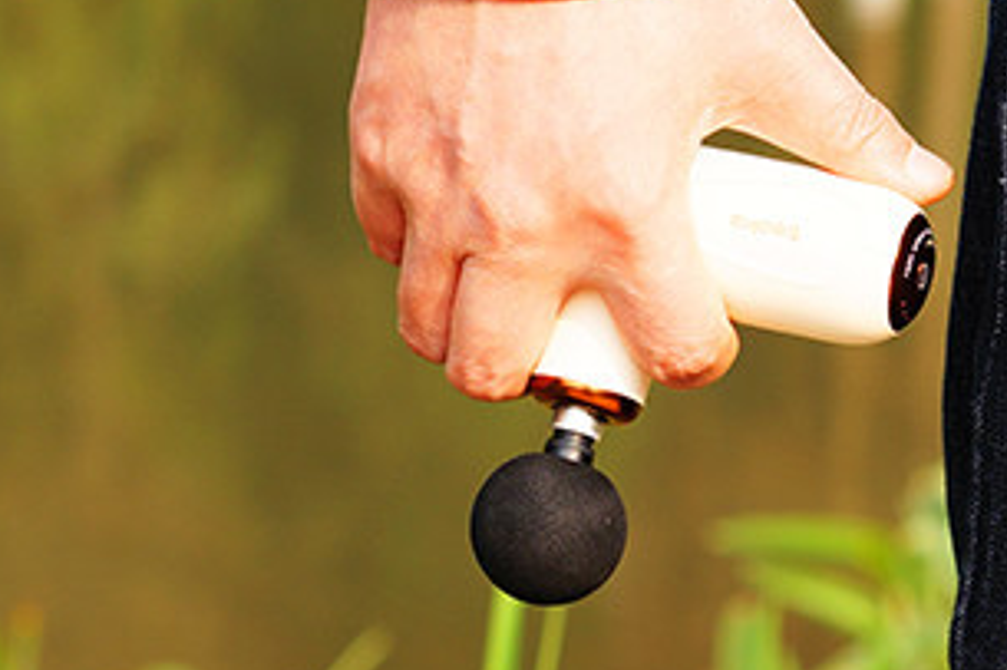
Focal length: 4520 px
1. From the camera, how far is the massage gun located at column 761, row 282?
1.104 metres
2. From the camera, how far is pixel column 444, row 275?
1.081 metres
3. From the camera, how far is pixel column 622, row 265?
1.076 metres
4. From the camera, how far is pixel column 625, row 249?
1.070 metres
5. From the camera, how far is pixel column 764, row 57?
1.088 metres
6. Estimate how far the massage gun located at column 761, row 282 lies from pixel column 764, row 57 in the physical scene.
0.056 metres
